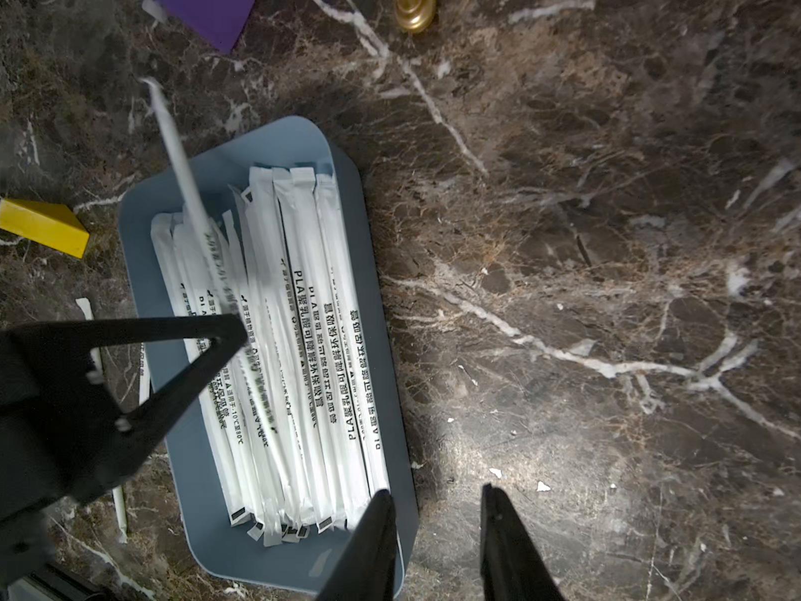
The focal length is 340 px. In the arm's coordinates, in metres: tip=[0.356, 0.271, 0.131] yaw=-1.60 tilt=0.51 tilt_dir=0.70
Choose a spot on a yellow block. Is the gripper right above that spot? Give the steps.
Yellow block: pixel (42, 226)
Going straight down, the gripper lands at: (503, 380)
Error right in the picture ~ -0.416 m
Error up in the picture ~ 0.097 m
Picture right, in the arm's axes = (cos(yaw), sin(yaw)) = (cos(-1.60), sin(-1.60)) = (-0.029, -1.000)
Picture up, in the arm's axes = (-sin(yaw), cos(yaw)) = (1.000, -0.029)
Move = error right * picture right + error up * picture up = -0.416 * (-0.029, -1.000) + 0.097 * (1.000, -0.029) = (0.109, 0.413) m
New position = tip + move = (0.356, 0.271) + (0.109, 0.413) = (0.465, 0.684) m
Length of the move = sqrt(0.109**2 + 0.413**2) = 0.427 m
Lined up (within 0.02 m)? 0.427 >= 0.02, so no
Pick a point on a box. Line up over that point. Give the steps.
Box: pixel (250, 141)
Going straight down, the gripper lands at: (503, 380)
Error right in the picture ~ -0.145 m
Error up in the picture ~ 0.131 m
Picture right, in the arm's axes = (cos(yaw), sin(yaw)) = (cos(-1.60), sin(-1.60)) = (-0.029, -1.000)
Picture up, in the arm's axes = (-sin(yaw), cos(yaw)) = (1.000, -0.029)
Move = error right * picture right + error up * picture up = -0.145 * (-0.029, -1.000) + 0.131 * (1.000, -0.029) = (0.135, 0.141) m
New position = tip + move = (0.356, 0.271) + (0.135, 0.141) = (0.491, 0.412) m
Length of the move = sqrt(0.135**2 + 0.141**2) = 0.195 m
Lined up before moving (within 0.02 m)? 0.195 >= 0.02, so no
